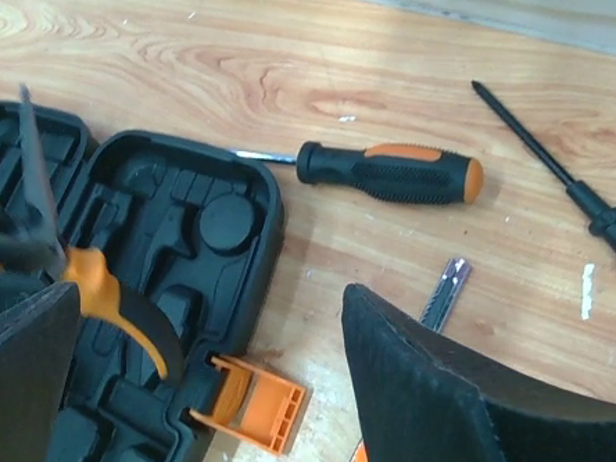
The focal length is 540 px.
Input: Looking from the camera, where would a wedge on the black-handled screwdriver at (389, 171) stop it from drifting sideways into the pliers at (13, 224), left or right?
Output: left
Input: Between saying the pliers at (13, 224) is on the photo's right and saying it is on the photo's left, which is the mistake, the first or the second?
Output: the first
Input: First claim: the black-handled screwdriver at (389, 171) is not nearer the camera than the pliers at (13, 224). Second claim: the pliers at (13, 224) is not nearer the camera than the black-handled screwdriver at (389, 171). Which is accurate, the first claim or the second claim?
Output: the first claim
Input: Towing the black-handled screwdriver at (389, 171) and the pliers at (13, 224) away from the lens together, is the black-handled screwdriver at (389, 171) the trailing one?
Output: no
